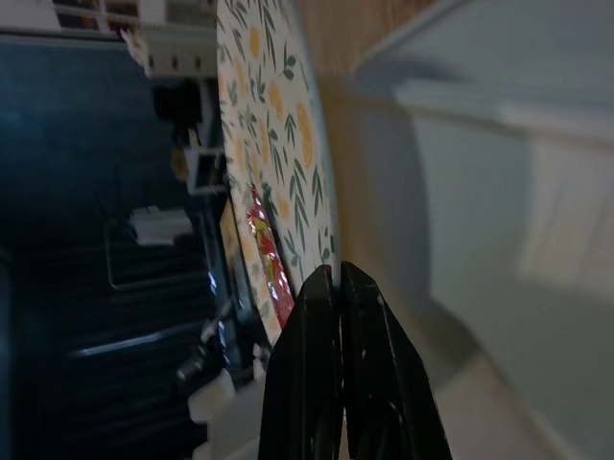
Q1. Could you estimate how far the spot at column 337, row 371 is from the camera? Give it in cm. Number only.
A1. 7.0

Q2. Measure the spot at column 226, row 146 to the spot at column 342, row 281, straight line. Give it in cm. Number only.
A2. 19.8

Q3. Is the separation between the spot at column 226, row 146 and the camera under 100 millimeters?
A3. No

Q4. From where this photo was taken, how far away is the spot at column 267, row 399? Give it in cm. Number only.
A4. 6.7

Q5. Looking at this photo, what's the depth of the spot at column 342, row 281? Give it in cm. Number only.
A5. 9.4

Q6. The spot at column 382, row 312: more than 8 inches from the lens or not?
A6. No

